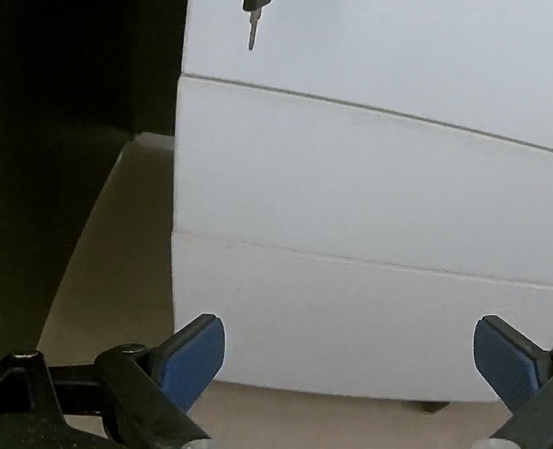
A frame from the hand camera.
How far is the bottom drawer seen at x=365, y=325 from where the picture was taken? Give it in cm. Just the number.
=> 45.4
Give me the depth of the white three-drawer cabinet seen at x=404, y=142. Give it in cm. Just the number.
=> 30.4
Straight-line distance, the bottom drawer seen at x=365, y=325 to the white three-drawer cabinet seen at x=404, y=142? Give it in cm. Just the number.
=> 21.1
